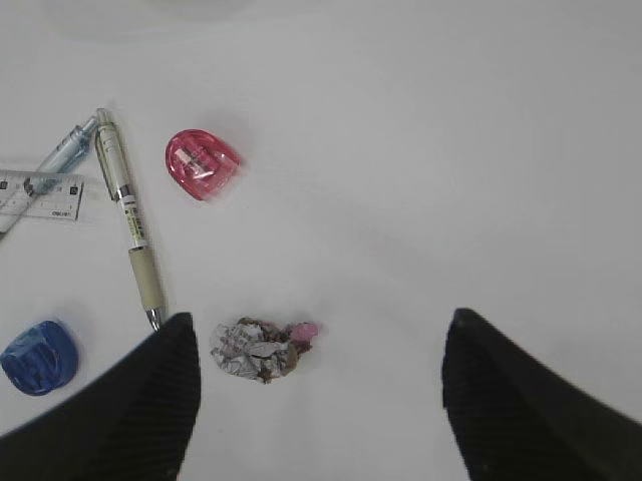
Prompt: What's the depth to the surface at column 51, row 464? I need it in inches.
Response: 2.4 inches.

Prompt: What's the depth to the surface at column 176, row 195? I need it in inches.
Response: 12.5 inches.

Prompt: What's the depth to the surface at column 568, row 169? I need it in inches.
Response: 11.8 inches.

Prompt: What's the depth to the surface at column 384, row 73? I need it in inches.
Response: 12.3 inches.

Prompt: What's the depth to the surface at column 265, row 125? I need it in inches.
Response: 12.5 inches.

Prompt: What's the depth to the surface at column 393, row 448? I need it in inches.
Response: 11.7 inches.

